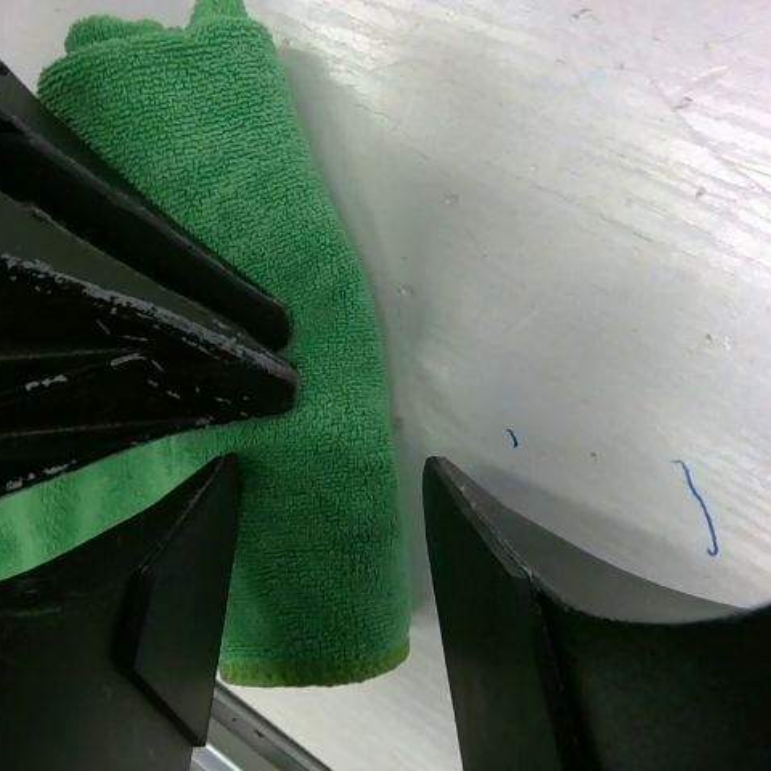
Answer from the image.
In 3D, how far are the fingertips from the green towel at <185, 108>? (Unit: m) No need to be exact. Return JSON.
Answer: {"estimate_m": 0.09}
